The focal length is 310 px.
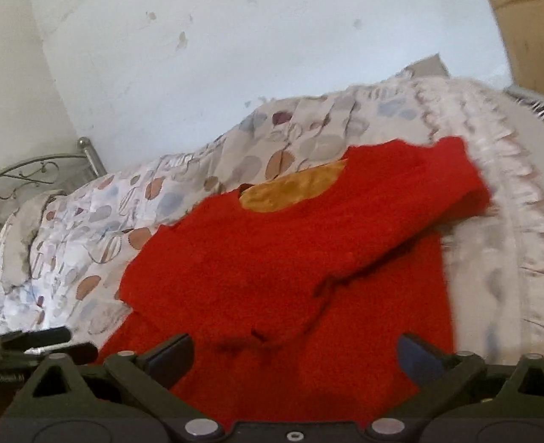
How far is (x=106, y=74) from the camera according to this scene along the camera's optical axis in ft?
5.013

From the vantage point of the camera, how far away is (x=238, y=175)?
0.569 meters

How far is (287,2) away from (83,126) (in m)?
1.442

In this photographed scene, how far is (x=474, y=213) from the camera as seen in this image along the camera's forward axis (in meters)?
0.239

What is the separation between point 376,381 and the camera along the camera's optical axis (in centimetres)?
14.3

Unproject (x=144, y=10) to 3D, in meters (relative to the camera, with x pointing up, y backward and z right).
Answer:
(1.118, -1.302, -0.678)

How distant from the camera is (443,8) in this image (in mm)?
960

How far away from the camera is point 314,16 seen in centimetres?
115.5

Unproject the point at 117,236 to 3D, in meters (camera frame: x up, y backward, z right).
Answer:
(-0.023, -0.611, -0.324)

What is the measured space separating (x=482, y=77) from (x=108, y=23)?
6.246 feet

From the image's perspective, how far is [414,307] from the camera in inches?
7.10

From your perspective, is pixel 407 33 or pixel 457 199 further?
pixel 407 33

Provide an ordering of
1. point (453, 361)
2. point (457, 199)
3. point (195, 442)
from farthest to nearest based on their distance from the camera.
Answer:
point (457, 199) > point (453, 361) > point (195, 442)

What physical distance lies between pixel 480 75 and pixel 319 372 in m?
1.423

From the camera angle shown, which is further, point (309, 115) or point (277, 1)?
point (277, 1)

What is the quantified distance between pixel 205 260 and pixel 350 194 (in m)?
0.182

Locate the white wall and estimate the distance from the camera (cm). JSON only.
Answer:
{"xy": [249, 50], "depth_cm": 130.7}

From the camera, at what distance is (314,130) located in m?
0.546
